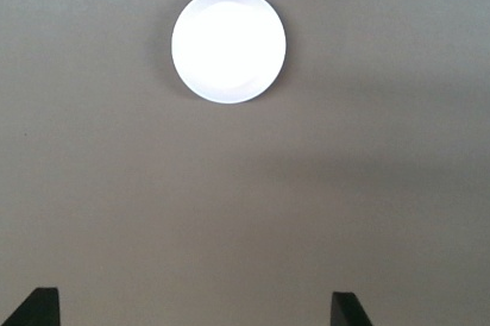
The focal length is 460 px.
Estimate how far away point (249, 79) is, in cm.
52.1
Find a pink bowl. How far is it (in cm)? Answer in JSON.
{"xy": [228, 45], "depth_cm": 51.9}
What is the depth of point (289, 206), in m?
0.57
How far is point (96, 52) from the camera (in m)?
0.53
